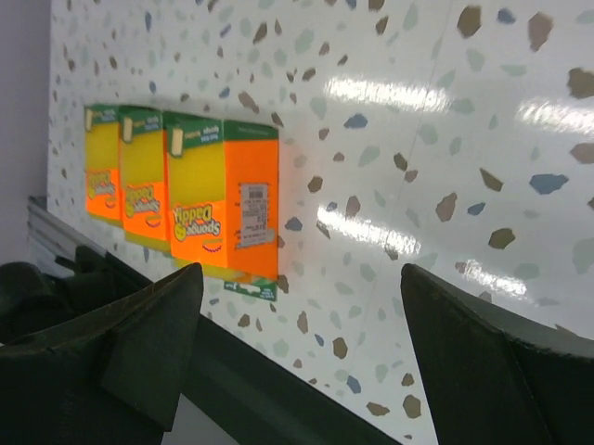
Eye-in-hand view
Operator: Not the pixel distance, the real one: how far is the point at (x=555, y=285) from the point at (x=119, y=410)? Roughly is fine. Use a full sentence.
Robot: The actual distance between the point at (x=555, y=285) and the point at (x=119, y=410) is close to 24 cm.
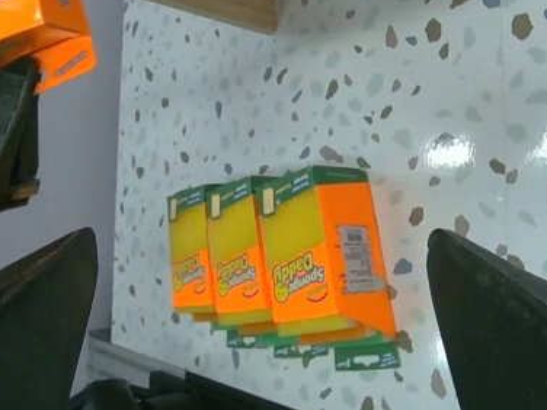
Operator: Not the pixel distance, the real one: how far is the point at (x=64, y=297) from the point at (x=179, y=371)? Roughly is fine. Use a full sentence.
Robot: The actual distance between the point at (x=64, y=297) and the point at (x=179, y=371) is close to 60 cm.
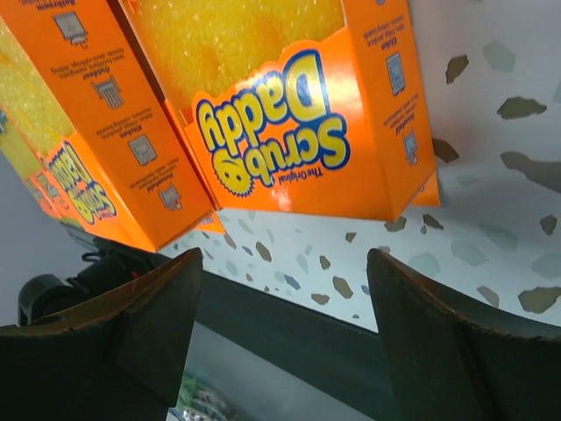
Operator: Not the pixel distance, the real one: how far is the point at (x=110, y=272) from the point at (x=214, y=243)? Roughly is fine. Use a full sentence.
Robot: The actual distance between the point at (x=110, y=272) and the point at (x=214, y=243) is close to 26 cm.
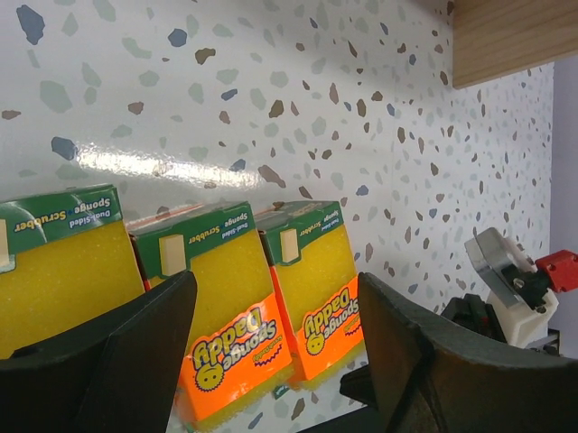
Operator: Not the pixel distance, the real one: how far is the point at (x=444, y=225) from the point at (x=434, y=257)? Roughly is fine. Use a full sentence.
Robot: The actual distance between the point at (x=444, y=225) and the point at (x=434, y=257) is close to 5 cm.
